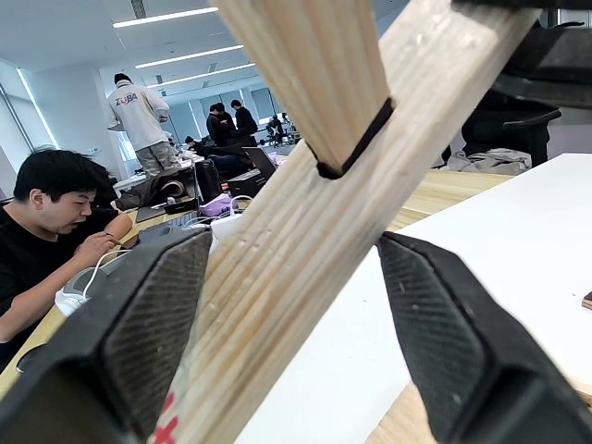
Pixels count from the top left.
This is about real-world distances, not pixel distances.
The straight-line distance between the spot at (55, 183) and the spot at (215, 258) is 955 millimeters.
Straight-line distance, the spot at (463, 31) to the spot at (399, 257): 77 millimeters.
The distance from the camera to the spot at (138, 404) is 61 millimeters.
The distance between the lens and the spot at (322, 414) is 276 millimeters.
In terms of distance to the camera, between the spot at (463, 31) and the spot at (55, 183) the larger belongs to the spot at (55, 183).
